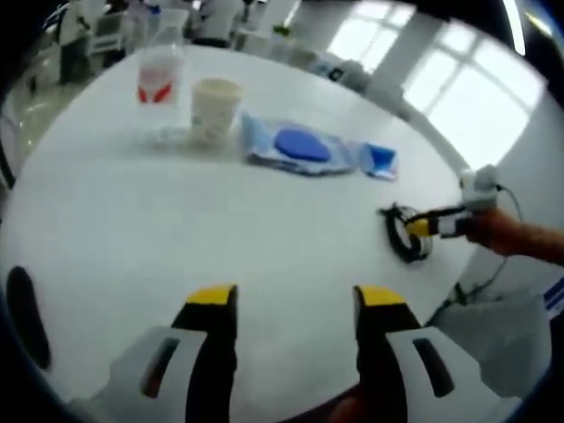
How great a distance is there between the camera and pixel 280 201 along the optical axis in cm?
23.7

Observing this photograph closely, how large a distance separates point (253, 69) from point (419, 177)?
0.695 metres

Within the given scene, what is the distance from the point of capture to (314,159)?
31.0cm

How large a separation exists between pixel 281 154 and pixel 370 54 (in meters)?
3.654

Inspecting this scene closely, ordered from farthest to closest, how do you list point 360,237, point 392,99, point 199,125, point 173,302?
point 392,99, point 360,237, point 199,125, point 173,302

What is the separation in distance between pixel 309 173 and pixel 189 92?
29.8 centimetres

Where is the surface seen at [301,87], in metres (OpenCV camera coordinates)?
(0.062, -0.438, 0.601)

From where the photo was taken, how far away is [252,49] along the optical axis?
204.1 centimetres

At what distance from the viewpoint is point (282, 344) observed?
140 millimetres

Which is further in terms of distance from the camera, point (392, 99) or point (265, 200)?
point (392, 99)

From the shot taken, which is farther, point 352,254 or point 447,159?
point 447,159

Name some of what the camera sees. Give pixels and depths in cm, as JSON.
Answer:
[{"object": "paper cup", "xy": [214, 106], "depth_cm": 19.7}]

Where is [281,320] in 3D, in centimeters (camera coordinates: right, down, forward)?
(-0.2, 9.5, 15.3)

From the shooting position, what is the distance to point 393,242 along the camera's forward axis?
0.868 ft

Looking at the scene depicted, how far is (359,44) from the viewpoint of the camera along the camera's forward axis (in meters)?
2.452

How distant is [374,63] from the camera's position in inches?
92.43

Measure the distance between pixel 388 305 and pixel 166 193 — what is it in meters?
0.211

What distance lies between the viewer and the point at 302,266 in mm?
195
